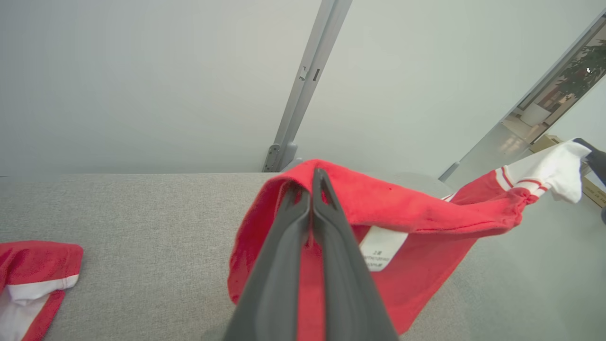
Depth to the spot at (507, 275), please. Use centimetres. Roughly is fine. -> 47 cm
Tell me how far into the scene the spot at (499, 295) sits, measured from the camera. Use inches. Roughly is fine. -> 16 in
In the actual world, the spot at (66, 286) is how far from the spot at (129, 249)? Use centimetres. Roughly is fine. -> 6 cm
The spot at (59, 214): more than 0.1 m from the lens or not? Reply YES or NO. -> YES
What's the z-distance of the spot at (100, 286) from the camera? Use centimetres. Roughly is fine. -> 23 cm
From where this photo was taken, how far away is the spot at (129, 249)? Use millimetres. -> 260 mm
